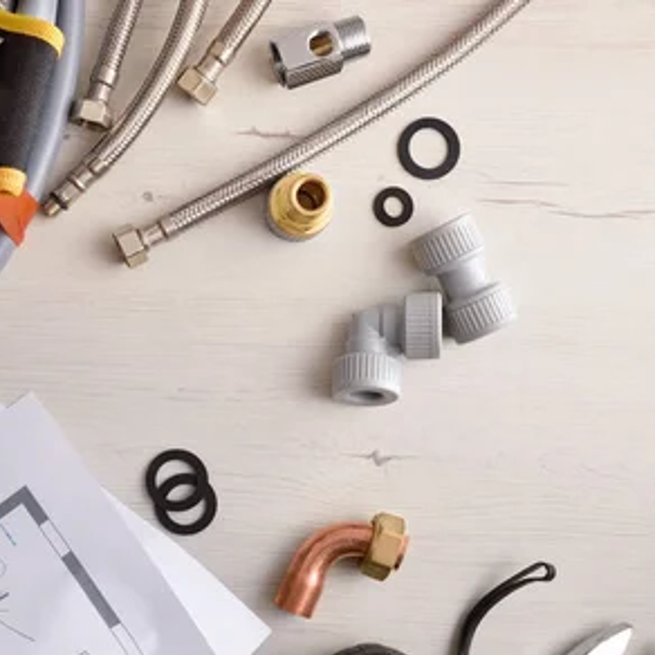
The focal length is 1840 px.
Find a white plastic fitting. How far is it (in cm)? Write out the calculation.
Position in the image: (465, 279)
Edge pixels: (440, 225), (490, 333)
Size in the image = √((490 - 440)² + (333 - 225)²) = 119 px
Real size ≈ 5.5 cm
Distance from the camera = focal length · real size / size in the image = 1840 · 5.5 / 119 = 85.0 cm
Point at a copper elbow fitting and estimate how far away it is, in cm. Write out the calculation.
Position in the image: (335, 548)
Edge pixels: (277, 593), (404, 523)
Size in the image = √((404 - 277)² + (593 - 523)²) = 145 px
Real size ≈ 6.7 cm
Distance from the camera = focal length · real size / size in the image = 1840 · 6.7 / 145 = 85.0 cm
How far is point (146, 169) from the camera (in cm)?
88.4
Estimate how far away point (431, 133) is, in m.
0.883
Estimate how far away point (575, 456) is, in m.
0.873
